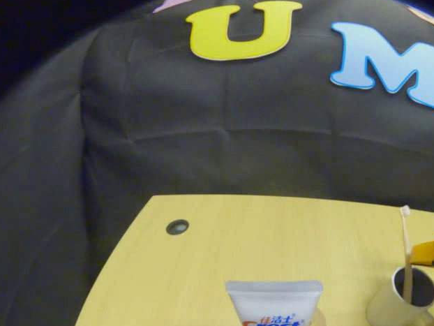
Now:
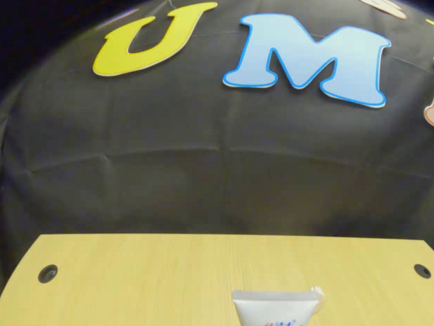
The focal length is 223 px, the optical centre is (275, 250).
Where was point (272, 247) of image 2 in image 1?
[374, 211]
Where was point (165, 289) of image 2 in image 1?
[306, 233]
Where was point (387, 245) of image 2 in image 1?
out of view
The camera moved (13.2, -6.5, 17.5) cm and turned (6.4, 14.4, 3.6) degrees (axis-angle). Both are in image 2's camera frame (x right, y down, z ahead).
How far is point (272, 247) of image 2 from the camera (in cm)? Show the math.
Match in image 1: (374, 211)
Lens distortion: too large to triangulate
Estimated depth: about 49.3 cm
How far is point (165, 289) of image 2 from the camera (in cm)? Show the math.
Match in image 1: (306, 233)
Lens distortion: too large to triangulate
Estimated depth: about 35.5 cm
